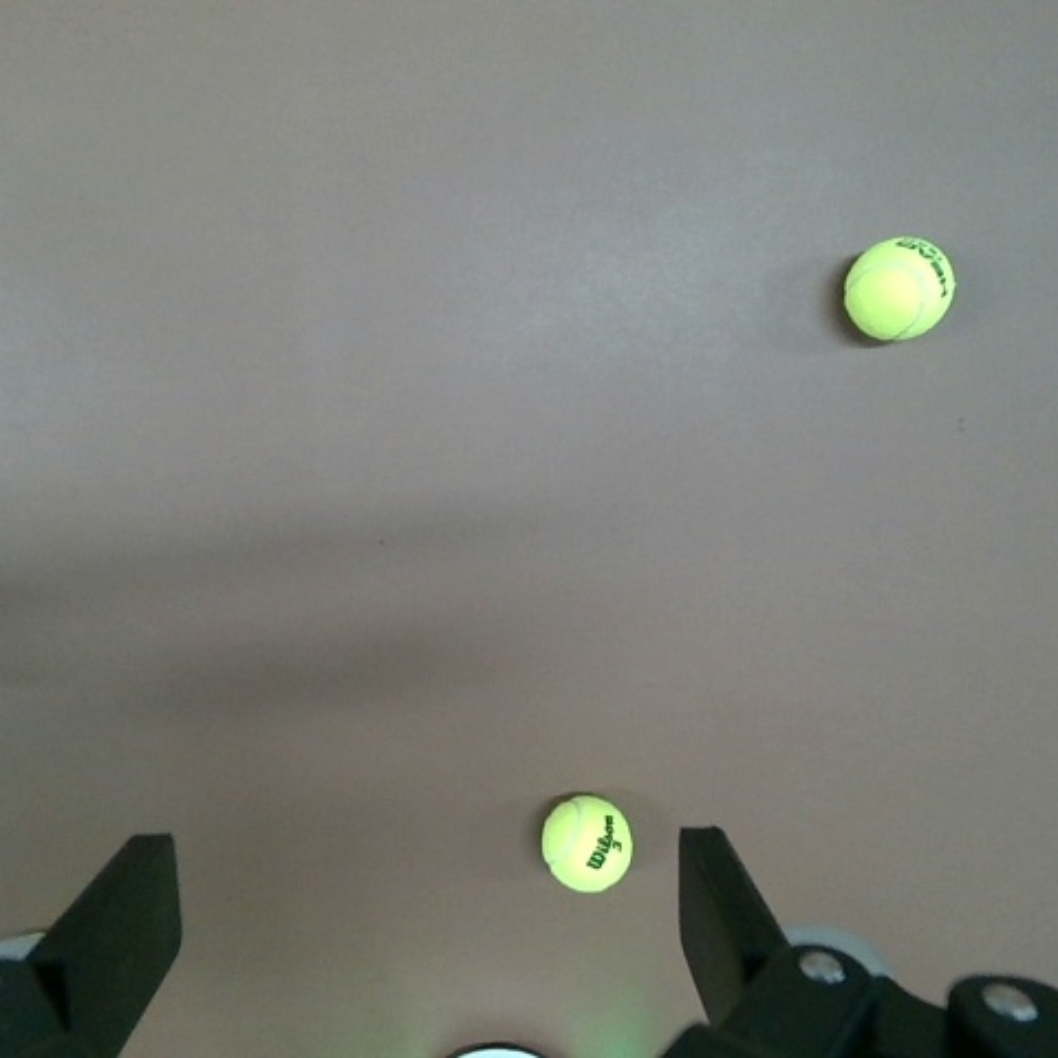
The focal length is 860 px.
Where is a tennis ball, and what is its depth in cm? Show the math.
Location: (900, 287)
Edge pixels: (884, 243), (915, 335)
Apparent size = √((915 − 884)² + (335 − 243)²) = 97 px
Actual size ≈ 6.3 cm
Depth = focal length × actual size / apparent size = 860 × 6.3 / 97 = 55.9 cm
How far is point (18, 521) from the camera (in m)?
0.651
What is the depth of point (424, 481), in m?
0.635
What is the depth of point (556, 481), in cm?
63.2
